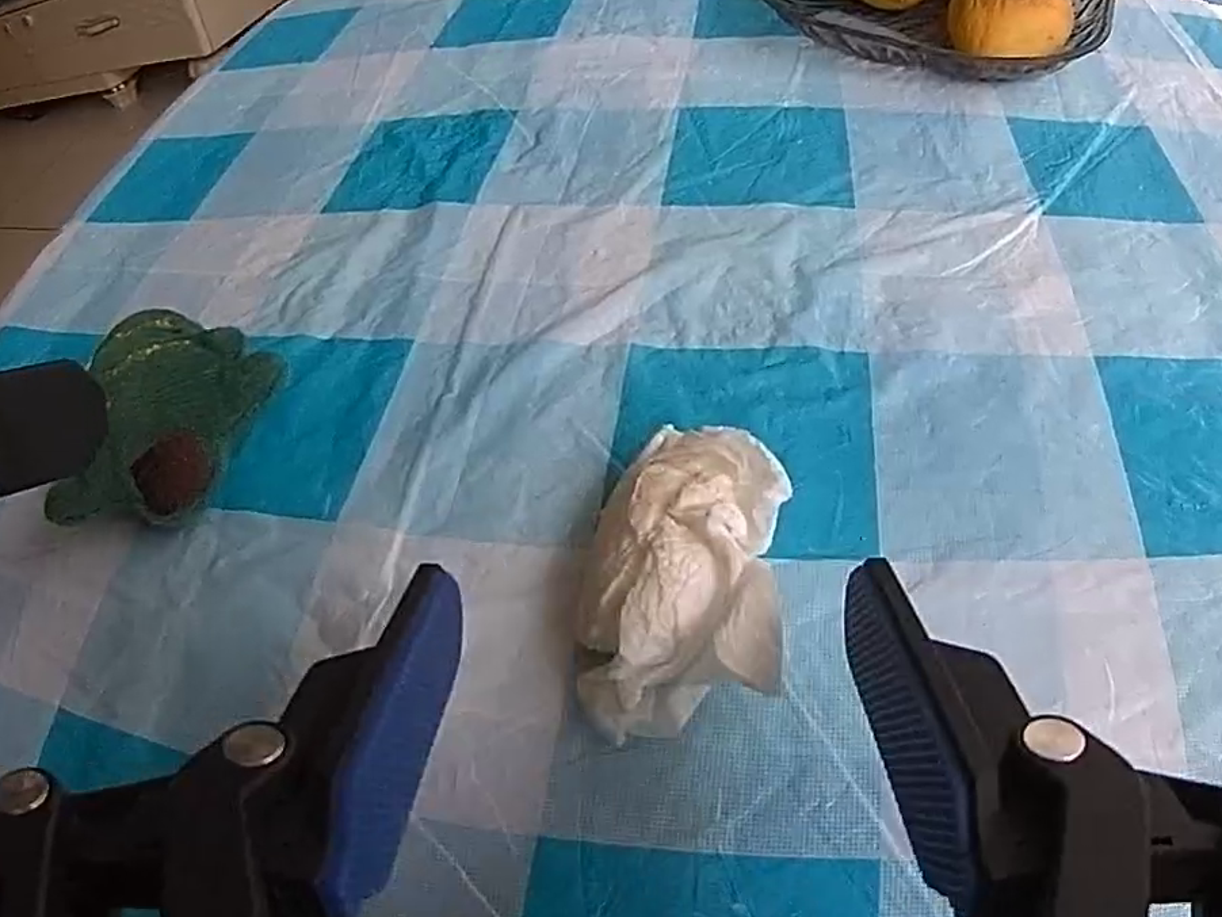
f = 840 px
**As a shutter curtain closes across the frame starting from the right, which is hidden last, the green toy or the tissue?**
the green toy

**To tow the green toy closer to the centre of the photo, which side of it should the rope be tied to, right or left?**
right

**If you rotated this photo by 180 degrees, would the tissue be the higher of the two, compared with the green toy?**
yes

